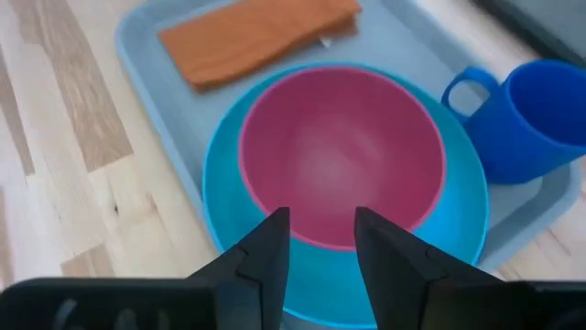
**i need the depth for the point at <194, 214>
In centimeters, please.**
27.8 cm

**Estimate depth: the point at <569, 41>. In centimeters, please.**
37.1 cm

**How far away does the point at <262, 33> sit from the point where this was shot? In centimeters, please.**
36.7 cm

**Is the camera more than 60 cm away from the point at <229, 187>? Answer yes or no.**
no

